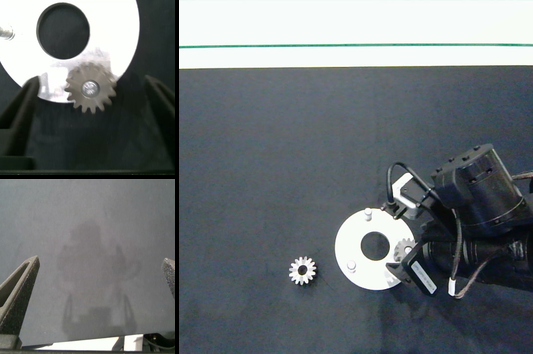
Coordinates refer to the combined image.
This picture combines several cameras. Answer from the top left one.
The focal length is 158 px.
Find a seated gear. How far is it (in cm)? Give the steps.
Pixel: (90, 87)
Opposite edges: (75, 68), (103, 103)
Apparent size = sqrt((103 - 75)^2 + (103 - 68)^2) = 45 px
True size: about 3.5 cm
Depth = focal length * true size / apparent size = 158 * 3.5 / 45 = 12.3 cm
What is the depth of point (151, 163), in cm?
18.1
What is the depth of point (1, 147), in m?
0.07
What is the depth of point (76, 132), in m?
0.18
